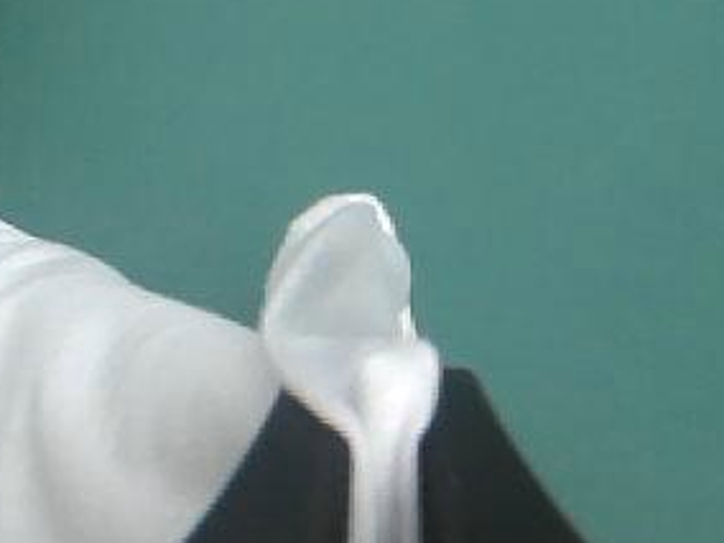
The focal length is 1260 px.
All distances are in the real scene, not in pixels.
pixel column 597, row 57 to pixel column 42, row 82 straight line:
148 mm
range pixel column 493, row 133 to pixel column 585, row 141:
25 mm
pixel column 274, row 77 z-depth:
329 mm
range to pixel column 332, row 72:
331 mm
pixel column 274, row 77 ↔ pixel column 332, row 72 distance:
16 mm
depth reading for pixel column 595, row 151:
333 mm
